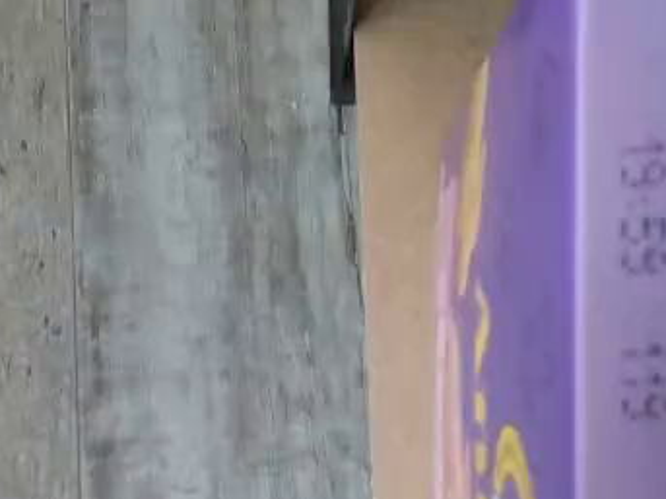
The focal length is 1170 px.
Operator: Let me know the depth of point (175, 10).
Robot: Approximately 38 cm
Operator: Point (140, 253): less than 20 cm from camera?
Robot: No
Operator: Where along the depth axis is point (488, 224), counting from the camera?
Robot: Approximately 16 cm
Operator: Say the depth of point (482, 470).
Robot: Approximately 16 cm
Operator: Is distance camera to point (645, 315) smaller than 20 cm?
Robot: Yes
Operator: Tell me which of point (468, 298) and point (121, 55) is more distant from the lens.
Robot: Point (121, 55)
